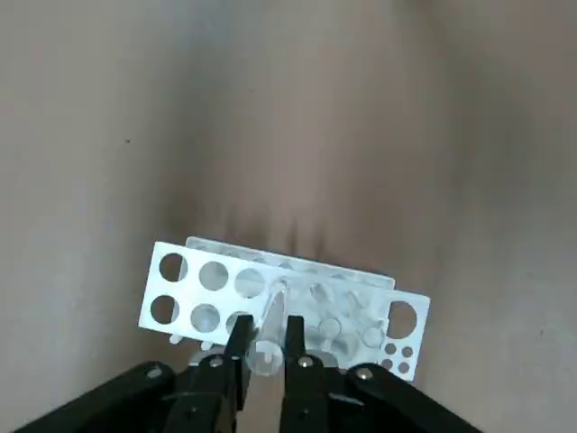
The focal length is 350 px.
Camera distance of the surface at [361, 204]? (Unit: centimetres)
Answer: Around 37.3 centimetres.
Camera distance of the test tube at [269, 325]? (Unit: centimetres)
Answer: Around 15.8 centimetres.
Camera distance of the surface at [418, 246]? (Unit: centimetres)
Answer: Around 37.4 centimetres.
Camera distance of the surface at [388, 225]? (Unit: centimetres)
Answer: Around 37.4 centimetres.
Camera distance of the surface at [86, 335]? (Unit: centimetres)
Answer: Around 36.9 centimetres.
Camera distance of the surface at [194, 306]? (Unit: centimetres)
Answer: Around 27.3 centimetres.
